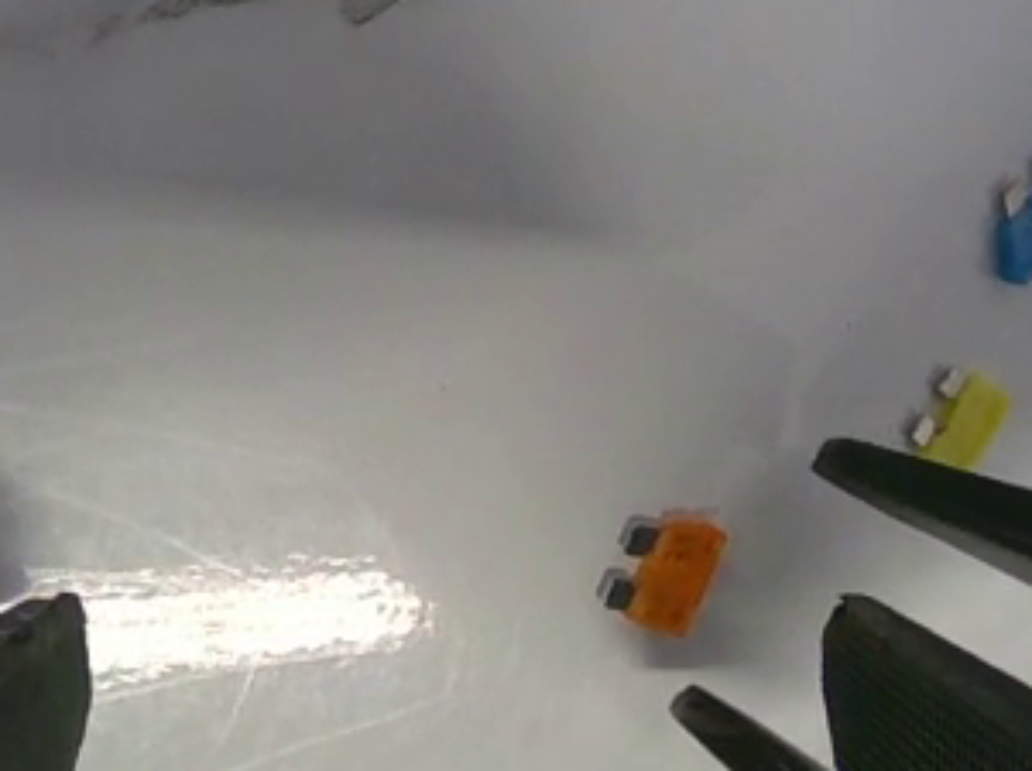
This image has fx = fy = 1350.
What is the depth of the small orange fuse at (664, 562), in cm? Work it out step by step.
Actual size ~ 2.0 cm
Edges: (638, 625), (686, 511)
Size in pixels = sqrt((686 - 638)**2 + (625 - 511)**2) = 124 px
Distance from the camera = focal length * actual size / size in pixels = 1350 * 2.0 / 124 = 21.8 cm
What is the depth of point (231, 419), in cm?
16.3
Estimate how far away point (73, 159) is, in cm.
14.1
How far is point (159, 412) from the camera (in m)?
0.16
